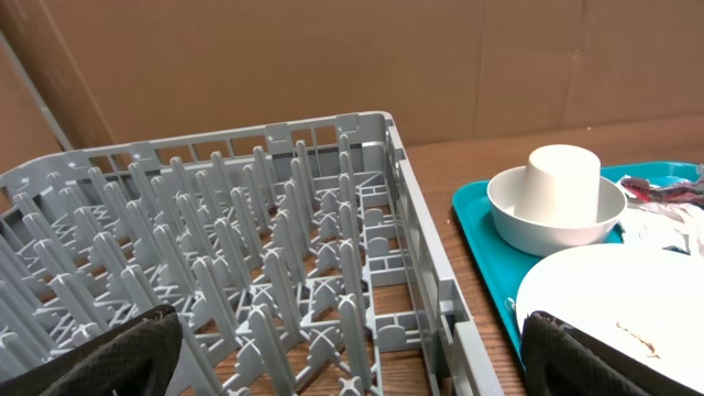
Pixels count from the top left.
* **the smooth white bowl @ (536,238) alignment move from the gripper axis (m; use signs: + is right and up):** [0.163, -0.098]
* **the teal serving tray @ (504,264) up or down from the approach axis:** down
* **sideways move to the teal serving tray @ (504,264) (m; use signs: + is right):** 0.142
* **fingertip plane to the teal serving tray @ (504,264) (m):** 0.202
